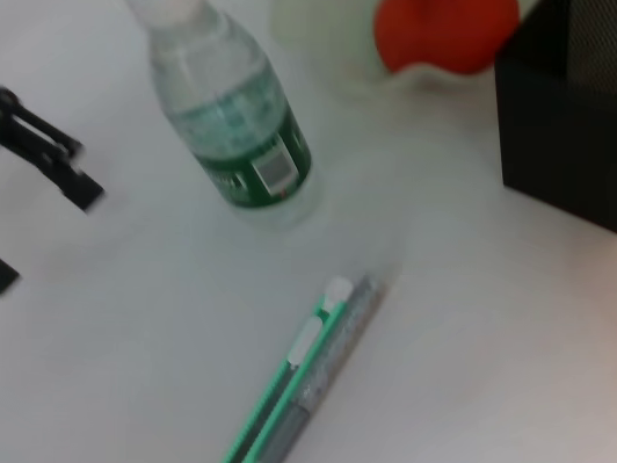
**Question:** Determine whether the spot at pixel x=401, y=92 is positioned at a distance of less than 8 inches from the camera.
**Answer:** no

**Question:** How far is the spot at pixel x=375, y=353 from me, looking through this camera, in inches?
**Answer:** Close to 14.7 inches.

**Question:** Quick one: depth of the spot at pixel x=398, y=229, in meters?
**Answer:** About 0.408 meters from the camera.

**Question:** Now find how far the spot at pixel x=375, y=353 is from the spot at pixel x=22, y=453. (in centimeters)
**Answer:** roughly 20.4 centimeters

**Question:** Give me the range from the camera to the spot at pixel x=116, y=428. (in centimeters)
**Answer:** Its depth is about 39.3 centimeters.

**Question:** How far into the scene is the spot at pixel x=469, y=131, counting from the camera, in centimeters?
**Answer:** Its depth is about 43.0 centimeters.

